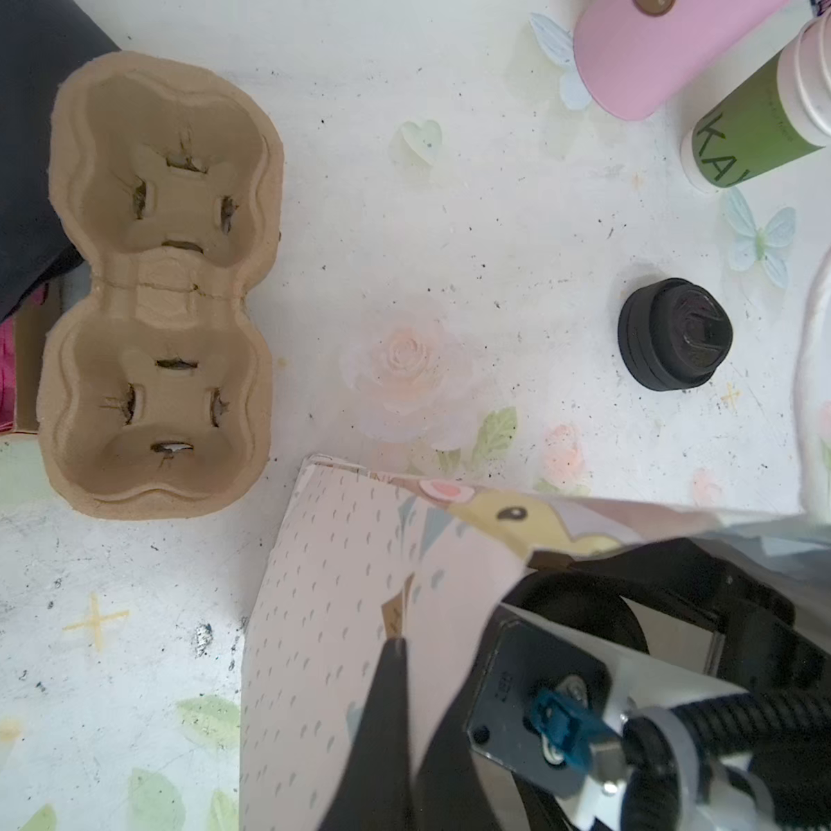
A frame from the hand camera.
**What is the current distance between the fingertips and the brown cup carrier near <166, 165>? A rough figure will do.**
It measures 29 centimetres.

